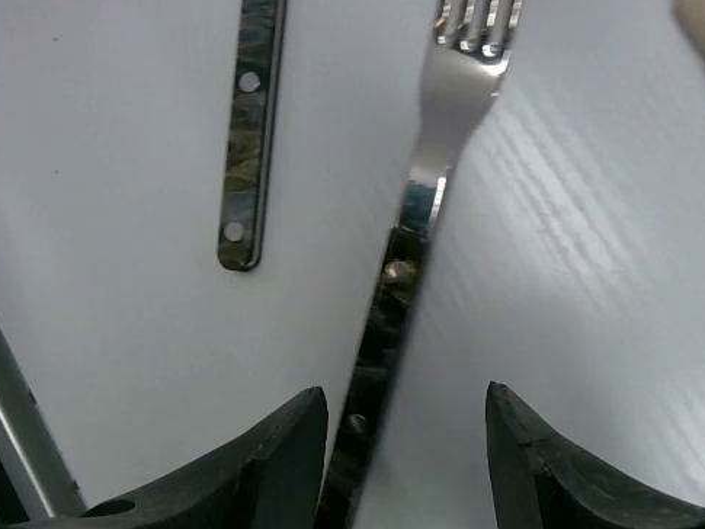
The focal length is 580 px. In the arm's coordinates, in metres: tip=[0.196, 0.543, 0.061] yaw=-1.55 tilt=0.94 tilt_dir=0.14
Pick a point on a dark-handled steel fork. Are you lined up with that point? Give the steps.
Dark-handled steel fork: at (430, 191)
Spot straight below the gripper: (418, 395)
Offset right in the image: about 0.005 m
Offset up in the image: about 0.059 m
Image right, in the arm's axes = (cos(yaw), sin(yaw)) = (cos(-1.55), sin(-1.55)) = (0.021, -1.000)
Image up, in the arm's axes = (-sin(yaw), cos(yaw)) = (1.000, 0.021)
Move = offset right * image right + offset up * image up = 0.005 * (0.021, -1.000) + 0.059 * (1.000, 0.021) = (0.059, -0.004) m
Target = tip + move = (0.196, 0.543) + (0.059, -0.004) = (0.255, 0.539) m
Length of the move = sqrt(0.059^2 + (-0.004)^2) = 0.059 m
Lined up (within 0.02 m)? 0.059 >= 0.02, so no
